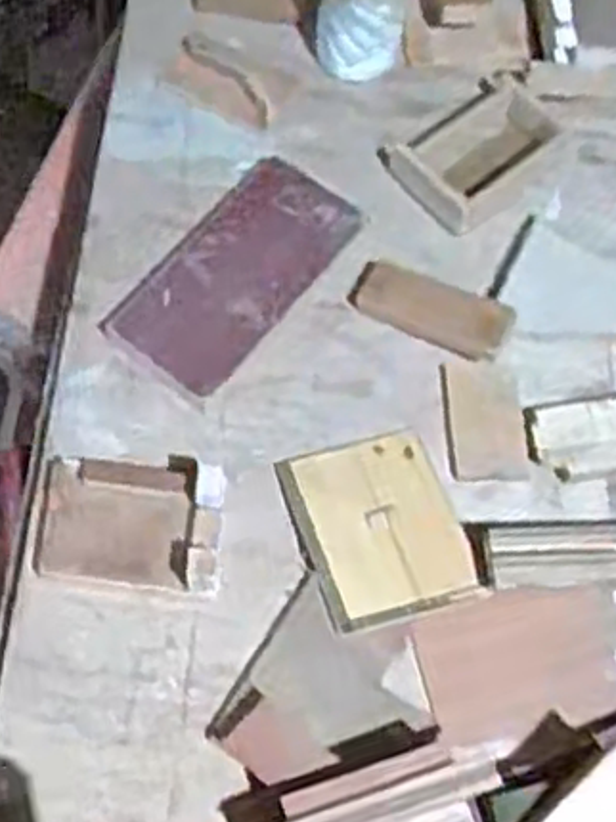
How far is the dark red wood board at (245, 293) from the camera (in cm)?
77.8
